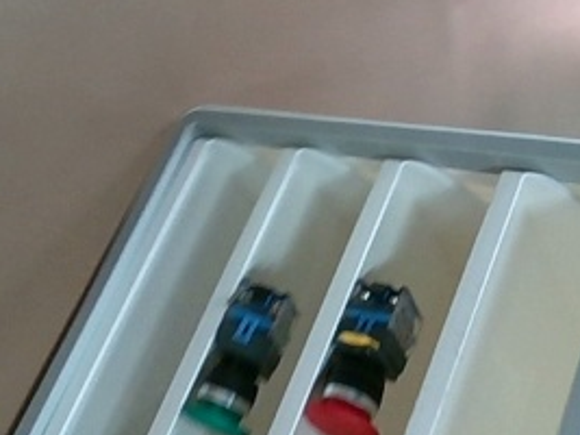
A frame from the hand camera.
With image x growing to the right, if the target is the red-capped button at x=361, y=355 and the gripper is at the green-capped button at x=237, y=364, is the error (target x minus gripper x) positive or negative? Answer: positive
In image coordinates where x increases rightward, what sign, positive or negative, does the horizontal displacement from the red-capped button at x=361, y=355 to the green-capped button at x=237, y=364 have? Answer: negative
